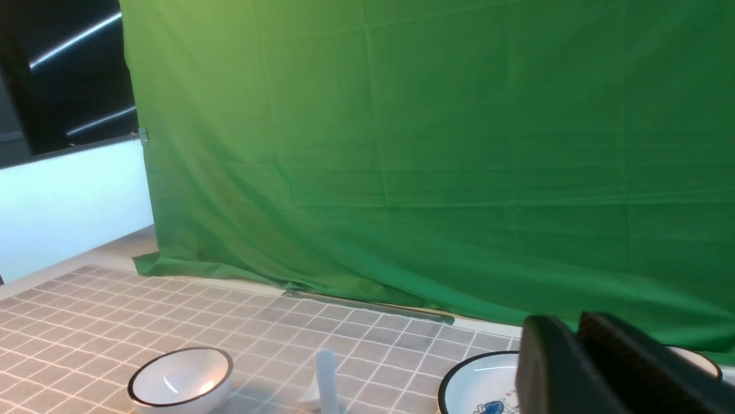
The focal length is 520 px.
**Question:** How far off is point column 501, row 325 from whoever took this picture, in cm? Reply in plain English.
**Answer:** Point column 501, row 325 is at a depth of 74.3 cm.

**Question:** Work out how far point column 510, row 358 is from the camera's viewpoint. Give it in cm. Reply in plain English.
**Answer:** In this image, the depth of point column 510, row 358 is roughly 64.0 cm.

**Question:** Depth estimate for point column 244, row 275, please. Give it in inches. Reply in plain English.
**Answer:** The depth of point column 244, row 275 is 36.8 in.

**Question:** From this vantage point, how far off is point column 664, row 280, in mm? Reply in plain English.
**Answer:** Point column 664, row 280 has a depth from the camera of 641 mm.

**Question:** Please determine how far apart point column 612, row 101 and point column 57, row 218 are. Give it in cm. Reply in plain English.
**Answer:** Point column 612, row 101 and point column 57, row 218 are 106.7 cm apart.

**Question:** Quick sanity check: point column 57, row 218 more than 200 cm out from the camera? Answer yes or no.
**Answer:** No

